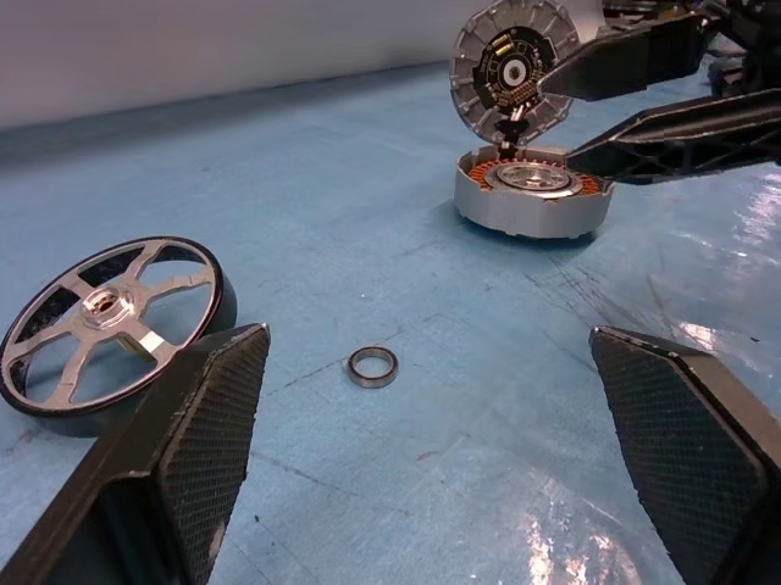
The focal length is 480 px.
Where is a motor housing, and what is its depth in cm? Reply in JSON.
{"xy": [531, 196], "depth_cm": 26.0}
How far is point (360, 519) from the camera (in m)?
0.14
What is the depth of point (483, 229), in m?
0.30
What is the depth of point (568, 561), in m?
0.14
